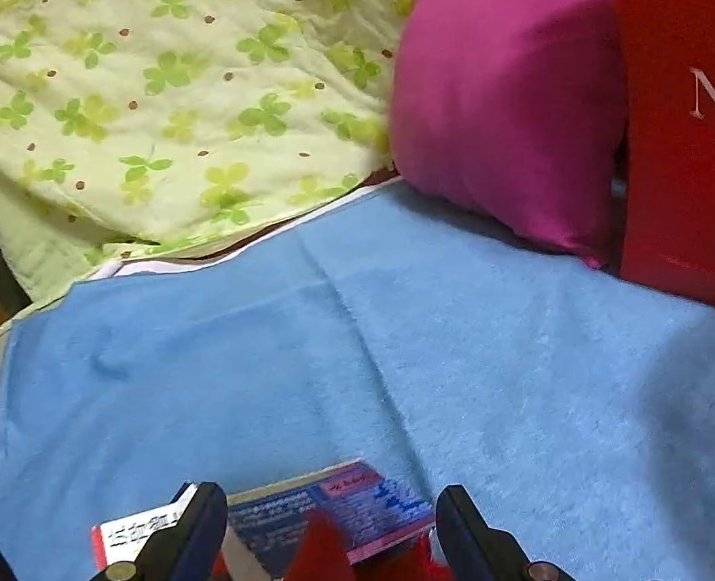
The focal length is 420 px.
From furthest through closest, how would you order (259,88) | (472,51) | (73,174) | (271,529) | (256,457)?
(259,88) > (73,174) > (472,51) > (256,457) > (271,529)

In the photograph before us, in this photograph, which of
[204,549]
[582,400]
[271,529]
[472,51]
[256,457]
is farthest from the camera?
[472,51]

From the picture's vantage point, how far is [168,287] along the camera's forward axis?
53.4 cm

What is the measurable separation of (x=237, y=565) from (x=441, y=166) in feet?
1.392

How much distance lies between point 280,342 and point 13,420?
1.366ft

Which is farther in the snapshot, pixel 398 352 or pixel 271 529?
pixel 398 352

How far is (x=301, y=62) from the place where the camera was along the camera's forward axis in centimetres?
75.3

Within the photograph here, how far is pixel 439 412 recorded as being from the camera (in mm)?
252

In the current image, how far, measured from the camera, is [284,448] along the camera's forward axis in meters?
0.268

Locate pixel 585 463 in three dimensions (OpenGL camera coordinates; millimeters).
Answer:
(132, -90, -195)

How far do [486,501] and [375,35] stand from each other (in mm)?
740

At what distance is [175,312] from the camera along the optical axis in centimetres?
48.6

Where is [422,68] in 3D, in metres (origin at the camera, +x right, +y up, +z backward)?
(0.077, 0.261, -0.430)

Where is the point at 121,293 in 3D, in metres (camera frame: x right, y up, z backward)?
(-0.321, 0.008, -0.506)

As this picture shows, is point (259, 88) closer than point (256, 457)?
No

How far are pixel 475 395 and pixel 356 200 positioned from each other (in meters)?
0.424

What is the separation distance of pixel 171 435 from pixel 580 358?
332mm

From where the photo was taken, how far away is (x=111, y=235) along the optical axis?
28.57 inches

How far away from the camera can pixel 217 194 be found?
27.31 inches

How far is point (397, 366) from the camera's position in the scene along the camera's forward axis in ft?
0.970

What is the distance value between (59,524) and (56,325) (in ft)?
1.002

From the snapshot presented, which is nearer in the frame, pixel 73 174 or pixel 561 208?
pixel 561 208

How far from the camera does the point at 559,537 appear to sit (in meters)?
0.165
